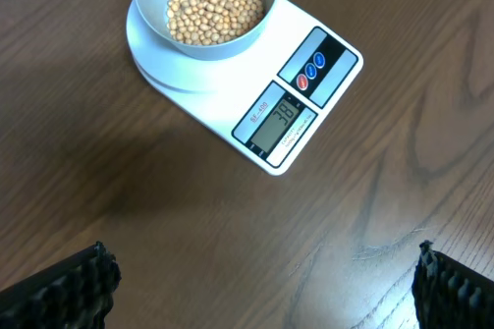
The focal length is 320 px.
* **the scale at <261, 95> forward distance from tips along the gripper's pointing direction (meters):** 0.226
